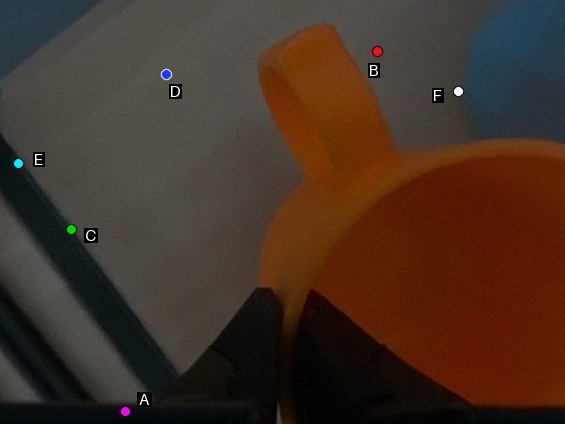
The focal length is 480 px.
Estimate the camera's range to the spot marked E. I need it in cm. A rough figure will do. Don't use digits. Fifteen centimetres
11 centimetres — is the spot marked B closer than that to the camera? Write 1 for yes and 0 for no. 0
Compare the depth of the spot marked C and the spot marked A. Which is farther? The spot marked C
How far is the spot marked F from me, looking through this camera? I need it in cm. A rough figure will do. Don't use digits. Nineteen centimetres
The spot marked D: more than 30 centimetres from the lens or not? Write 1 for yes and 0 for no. 0
